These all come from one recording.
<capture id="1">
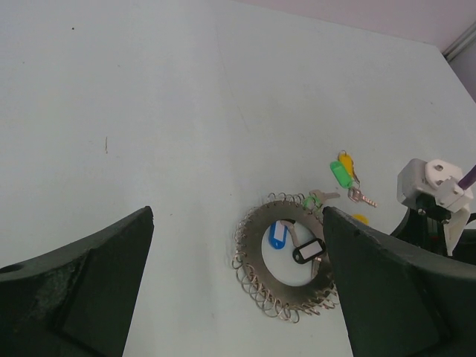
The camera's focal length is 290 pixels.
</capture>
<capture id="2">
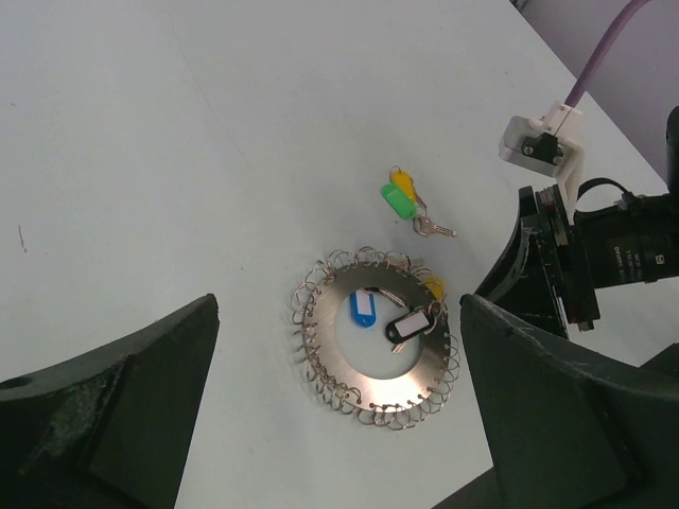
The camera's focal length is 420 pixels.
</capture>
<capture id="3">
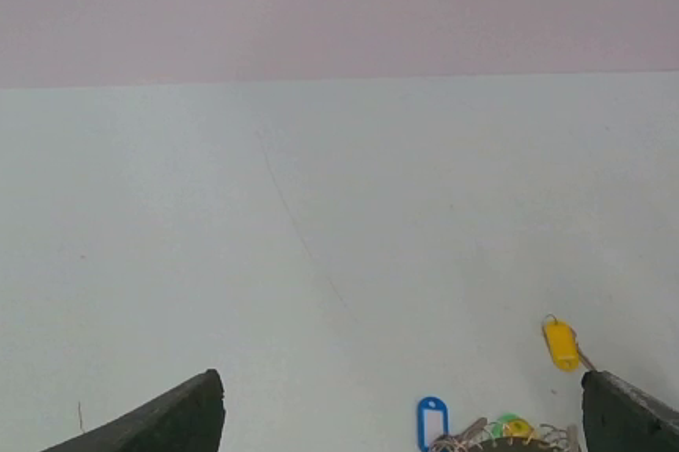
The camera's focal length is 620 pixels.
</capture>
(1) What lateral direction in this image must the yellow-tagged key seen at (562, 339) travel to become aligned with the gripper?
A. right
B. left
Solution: B
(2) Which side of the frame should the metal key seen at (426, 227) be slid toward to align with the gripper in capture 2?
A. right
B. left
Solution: B
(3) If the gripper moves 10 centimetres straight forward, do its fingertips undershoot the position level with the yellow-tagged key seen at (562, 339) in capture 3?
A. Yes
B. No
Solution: A
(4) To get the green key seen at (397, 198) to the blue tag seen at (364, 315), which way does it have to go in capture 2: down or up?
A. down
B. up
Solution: A
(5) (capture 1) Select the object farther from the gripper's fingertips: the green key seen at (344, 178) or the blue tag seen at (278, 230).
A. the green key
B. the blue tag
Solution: A
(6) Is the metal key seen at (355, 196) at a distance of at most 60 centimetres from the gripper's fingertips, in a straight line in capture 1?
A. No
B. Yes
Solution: B
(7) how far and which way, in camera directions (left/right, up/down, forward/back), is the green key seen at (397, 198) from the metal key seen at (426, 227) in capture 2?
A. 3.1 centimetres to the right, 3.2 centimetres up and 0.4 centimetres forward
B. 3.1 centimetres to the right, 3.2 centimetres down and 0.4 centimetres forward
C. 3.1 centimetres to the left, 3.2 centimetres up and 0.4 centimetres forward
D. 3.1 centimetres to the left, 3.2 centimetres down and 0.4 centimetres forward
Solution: C
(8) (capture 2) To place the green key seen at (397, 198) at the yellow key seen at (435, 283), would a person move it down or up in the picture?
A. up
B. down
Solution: B
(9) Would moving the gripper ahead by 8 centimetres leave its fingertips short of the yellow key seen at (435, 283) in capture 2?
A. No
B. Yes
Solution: B
